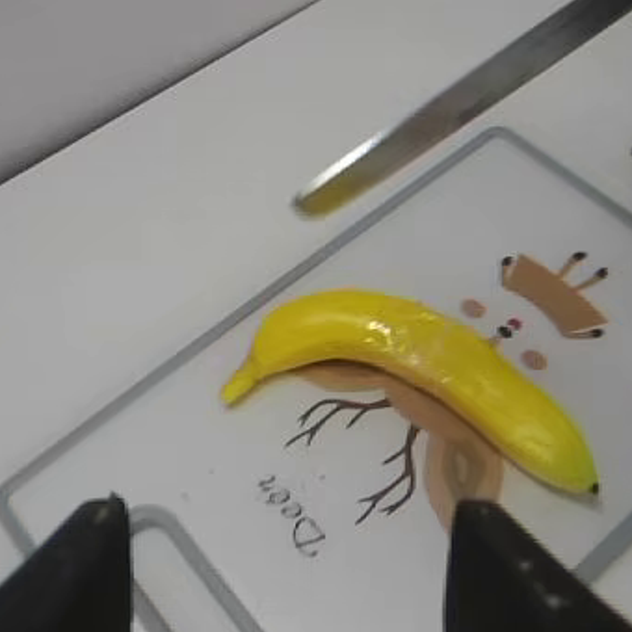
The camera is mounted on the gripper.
For alignment with the banana, the direction of travel is right.
The approach-axis offset between the TCP and the banana is 12.8 in.
